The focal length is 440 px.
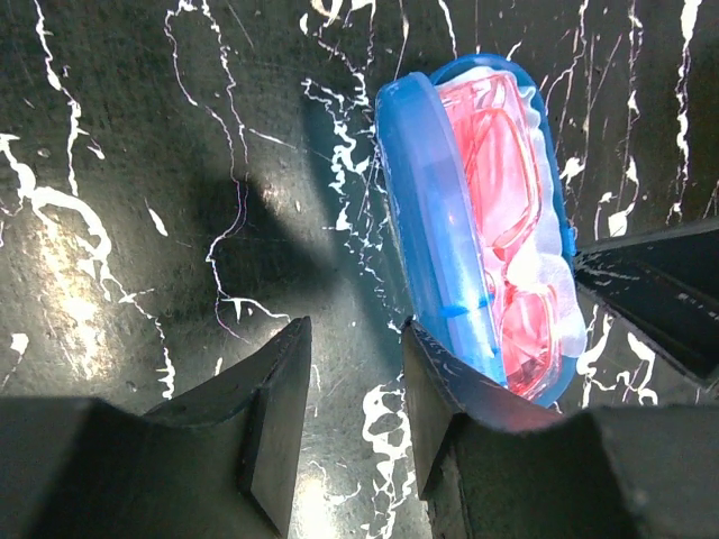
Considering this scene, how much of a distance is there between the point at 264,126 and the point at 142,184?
4.6cm

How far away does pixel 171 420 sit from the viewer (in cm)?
6.8

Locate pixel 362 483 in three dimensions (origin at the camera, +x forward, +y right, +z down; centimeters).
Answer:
(21.1, 0.1, 10.1)

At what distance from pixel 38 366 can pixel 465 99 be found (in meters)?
0.17

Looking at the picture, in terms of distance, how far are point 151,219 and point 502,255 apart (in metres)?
0.13

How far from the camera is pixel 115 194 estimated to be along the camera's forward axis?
0.14m

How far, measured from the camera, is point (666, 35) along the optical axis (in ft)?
0.70

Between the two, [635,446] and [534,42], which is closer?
[635,446]

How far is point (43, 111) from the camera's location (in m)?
0.13

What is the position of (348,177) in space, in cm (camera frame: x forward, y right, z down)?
(17.1, -0.5, -3.7)

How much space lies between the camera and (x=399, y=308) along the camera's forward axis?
0.636ft

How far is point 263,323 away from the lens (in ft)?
0.57

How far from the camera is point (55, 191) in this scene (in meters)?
0.14

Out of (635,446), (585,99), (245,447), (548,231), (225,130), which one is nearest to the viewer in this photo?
(635,446)

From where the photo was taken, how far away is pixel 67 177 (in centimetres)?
13.7

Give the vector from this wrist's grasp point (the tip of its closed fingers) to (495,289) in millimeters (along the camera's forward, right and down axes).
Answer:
(20, 54, -13)

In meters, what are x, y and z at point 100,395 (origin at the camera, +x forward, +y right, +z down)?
(0.157, -0.094, 0.044)

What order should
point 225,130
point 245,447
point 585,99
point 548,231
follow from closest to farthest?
1. point 245,447
2. point 225,130
3. point 548,231
4. point 585,99

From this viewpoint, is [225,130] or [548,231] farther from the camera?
[548,231]

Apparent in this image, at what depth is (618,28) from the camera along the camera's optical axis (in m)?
0.20

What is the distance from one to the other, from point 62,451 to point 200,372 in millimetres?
145

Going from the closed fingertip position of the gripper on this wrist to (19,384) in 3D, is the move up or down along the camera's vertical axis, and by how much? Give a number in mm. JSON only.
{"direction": "down", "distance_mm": 18}

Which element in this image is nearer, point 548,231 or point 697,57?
point 548,231

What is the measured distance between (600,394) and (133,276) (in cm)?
25.9

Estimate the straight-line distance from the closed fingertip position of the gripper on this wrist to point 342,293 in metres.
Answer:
0.04

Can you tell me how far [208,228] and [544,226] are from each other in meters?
0.13

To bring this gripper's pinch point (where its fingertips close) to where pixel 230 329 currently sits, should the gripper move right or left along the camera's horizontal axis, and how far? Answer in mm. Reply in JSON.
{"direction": "left", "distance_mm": 48}
